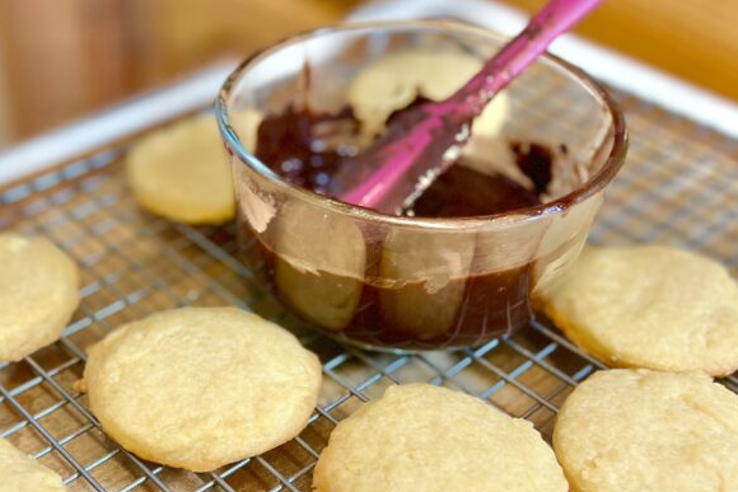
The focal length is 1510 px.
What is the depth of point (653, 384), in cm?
44.1
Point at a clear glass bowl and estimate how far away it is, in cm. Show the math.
Pixel: (401, 251)
Endpoints: (237, 184), (596, 207)
Span in the image = sqrt((596 - 237)^2 + (207 - 184)^2) = 360 px
Real span ≈ 10.6 cm
Distance from the camera = focal length * real span / span in the image = 1510 * 10.6 / 360 = 44.5 cm
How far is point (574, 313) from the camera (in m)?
0.465
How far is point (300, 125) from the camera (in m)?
0.512
